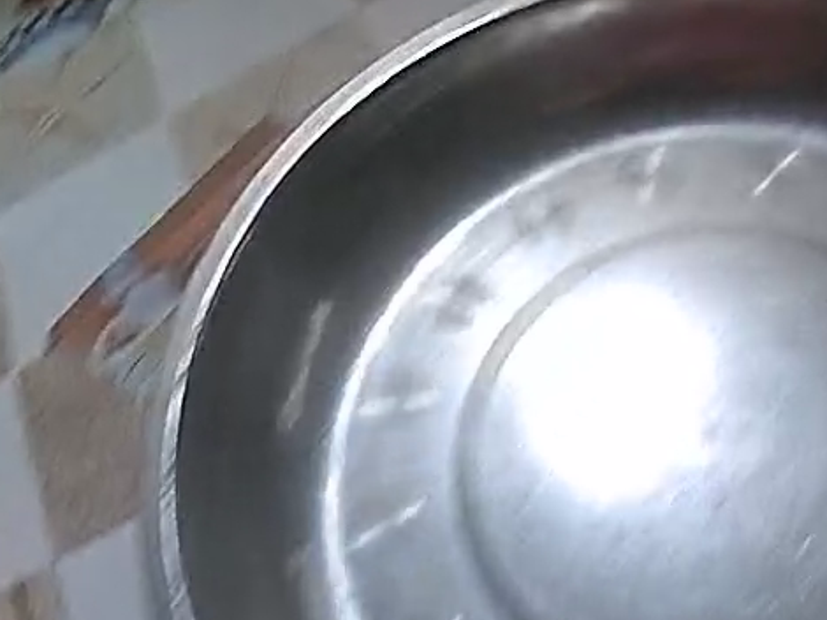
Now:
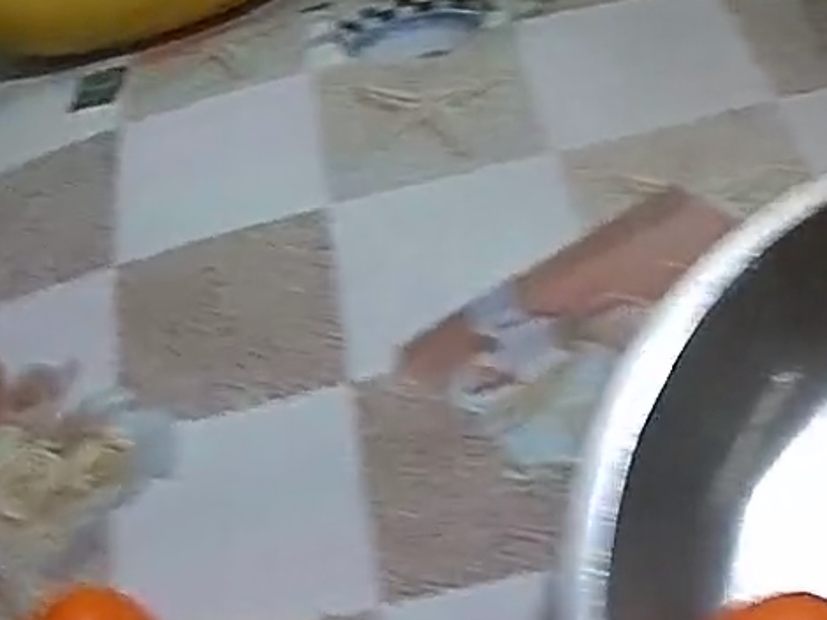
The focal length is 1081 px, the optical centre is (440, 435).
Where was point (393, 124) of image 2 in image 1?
[35, 130]
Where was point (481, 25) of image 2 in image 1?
[104, 16]
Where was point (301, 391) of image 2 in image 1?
out of view
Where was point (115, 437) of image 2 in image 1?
out of view
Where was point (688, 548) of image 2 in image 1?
[275, 456]
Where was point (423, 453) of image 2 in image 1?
[74, 419]
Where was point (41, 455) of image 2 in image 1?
out of view
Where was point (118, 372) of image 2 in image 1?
out of view
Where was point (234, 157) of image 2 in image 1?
out of view
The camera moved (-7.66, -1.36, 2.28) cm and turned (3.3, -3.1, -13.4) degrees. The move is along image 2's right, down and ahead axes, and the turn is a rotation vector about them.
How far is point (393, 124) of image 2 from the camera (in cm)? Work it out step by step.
In image 1: (35, 130)
Lens distortion: too large to triangulate
Estimated depth ≈ 31.7 cm
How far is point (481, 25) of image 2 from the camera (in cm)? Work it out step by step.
In image 1: (104, 16)
Lens distortion: too large to triangulate
Estimated depth ≈ 33.2 cm
